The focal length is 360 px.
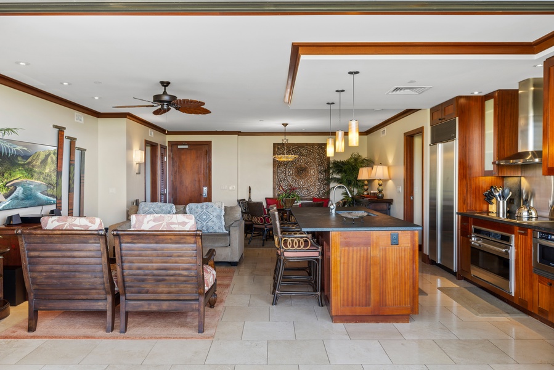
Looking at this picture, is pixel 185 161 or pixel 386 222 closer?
pixel 386 222

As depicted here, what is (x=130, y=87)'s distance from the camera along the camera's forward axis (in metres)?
4.77

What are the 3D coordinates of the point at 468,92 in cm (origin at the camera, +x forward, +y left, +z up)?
(449, -238, 114)

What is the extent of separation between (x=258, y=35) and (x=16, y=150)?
137 inches

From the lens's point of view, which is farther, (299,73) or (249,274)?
(249,274)

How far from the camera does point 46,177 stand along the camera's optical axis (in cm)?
505

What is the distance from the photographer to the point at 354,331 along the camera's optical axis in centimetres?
304

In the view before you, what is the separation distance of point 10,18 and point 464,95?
4.80 m

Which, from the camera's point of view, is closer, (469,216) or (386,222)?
(386,222)

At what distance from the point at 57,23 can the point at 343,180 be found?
7.02 metres

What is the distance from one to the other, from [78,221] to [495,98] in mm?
4734

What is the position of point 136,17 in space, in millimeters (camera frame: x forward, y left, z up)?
(2684, 1042, 1241)

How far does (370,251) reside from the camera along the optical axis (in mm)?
3186

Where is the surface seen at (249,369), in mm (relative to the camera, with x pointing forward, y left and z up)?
(2426, 186, -1233)

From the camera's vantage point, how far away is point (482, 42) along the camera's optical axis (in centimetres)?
314

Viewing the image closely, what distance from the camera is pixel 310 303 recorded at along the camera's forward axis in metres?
3.77

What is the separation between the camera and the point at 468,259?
14.6ft

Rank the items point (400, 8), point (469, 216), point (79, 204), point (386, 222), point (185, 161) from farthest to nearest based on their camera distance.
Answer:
point (185, 161), point (79, 204), point (469, 216), point (386, 222), point (400, 8)

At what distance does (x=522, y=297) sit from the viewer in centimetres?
346

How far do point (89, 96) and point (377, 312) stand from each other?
4825mm

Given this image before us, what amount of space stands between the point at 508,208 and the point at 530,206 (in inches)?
12.7

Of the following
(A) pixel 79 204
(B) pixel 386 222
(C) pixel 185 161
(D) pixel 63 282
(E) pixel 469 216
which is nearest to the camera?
(D) pixel 63 282

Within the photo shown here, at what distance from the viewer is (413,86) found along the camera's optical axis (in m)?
4.16
